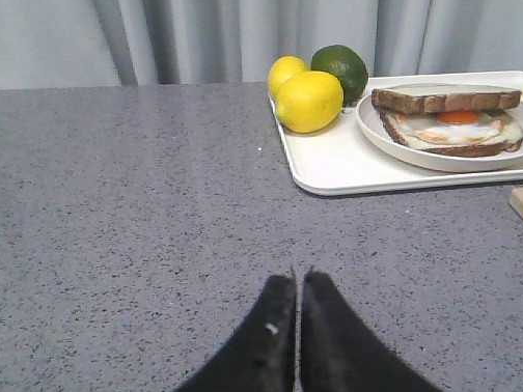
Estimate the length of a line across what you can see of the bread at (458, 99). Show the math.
Actual size ≈ 15.3 cm
Edge pixels: (372, 99), (520, 99)
Apparent size = 520 − 372 = 148 px
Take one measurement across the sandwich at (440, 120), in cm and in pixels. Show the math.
Actual size ≈ 14.1 cm
Edge pixels: (382, 120), (515, 120)
Apparent size = 515 − 382 = 133 px
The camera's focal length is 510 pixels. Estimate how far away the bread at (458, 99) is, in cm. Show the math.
Distance = focal length × actual size / apparent size = 510 × 15.3 / 148 = 52.7 cm
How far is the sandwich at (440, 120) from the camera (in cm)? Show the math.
Distance = focal length × actual size / apparent size = 510 × 14.1 / 133 = 54.1 cm
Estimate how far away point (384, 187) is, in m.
0.459
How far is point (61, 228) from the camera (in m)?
0.417
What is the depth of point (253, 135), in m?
0.564
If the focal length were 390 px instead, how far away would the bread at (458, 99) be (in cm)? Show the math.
Distance = focal length × actual size / apparent size = 390 × 15.3 / 148 = 40.3 cm
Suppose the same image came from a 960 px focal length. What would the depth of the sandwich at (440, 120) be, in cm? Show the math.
Distance = focal length × actual size / apparent size = 960 × 14.1 / 133 = 101.8 cm
